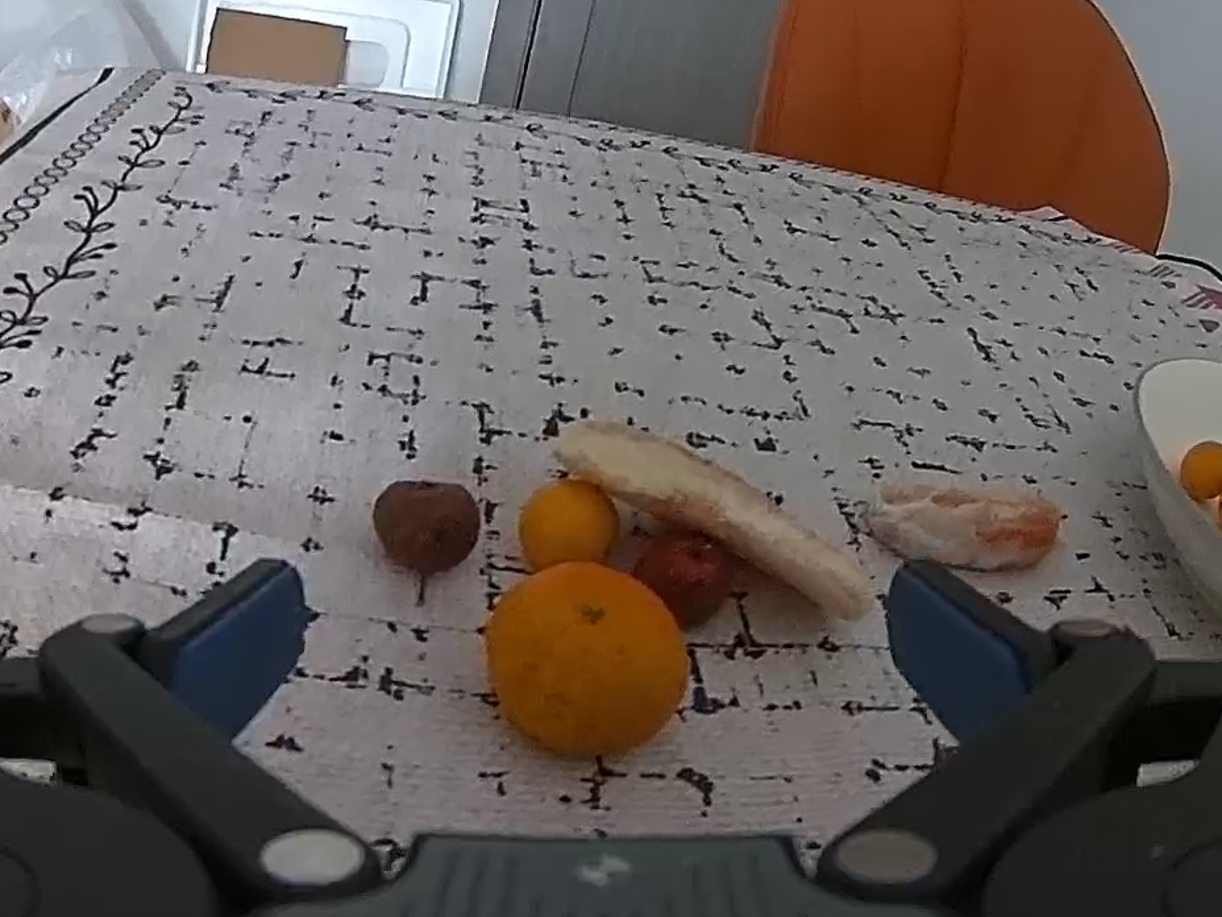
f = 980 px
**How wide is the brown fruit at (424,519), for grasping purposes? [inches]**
1.0 in

